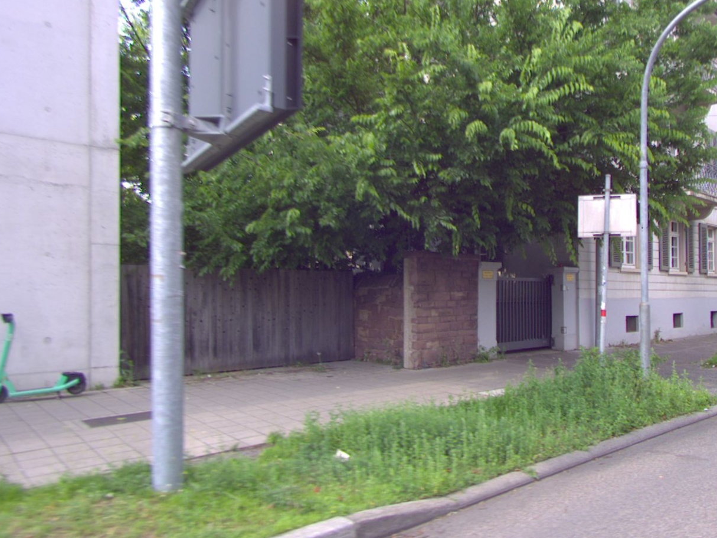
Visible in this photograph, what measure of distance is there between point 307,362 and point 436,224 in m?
4.35

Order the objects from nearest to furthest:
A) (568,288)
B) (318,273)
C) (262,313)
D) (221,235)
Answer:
1. (221,235)
2. (262,313)
3. (318,273)
4. (568,288)

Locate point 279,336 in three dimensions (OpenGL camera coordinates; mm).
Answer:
(-1548, -1299, -11926)

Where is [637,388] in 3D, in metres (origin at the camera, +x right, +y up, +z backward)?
(3.92, -1.63, -7.83)

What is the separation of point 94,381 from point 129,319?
52.7 inches

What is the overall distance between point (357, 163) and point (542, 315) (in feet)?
26.4

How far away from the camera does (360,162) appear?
29.5ft

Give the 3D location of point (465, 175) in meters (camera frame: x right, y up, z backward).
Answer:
(1.63, 1.37, -8.75)

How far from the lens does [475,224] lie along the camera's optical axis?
34.3 ft

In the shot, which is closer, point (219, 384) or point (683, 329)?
point (219, 384)

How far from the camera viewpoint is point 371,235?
1243 centimetres

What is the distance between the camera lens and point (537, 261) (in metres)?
15.4

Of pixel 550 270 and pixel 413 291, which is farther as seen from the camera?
pixel 550 270

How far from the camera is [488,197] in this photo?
32.1 feet

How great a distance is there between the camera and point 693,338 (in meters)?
18.2

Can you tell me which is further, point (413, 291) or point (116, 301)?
point (413, 291)

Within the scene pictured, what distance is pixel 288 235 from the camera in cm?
1054

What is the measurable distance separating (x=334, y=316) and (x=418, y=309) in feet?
7.71

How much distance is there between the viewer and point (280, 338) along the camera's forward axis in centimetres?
1191

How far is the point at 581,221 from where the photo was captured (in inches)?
368

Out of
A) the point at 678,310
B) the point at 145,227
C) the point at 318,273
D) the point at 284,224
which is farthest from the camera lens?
the point at 678,310

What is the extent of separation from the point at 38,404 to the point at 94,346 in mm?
1211

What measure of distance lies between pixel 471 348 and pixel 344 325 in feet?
9.20
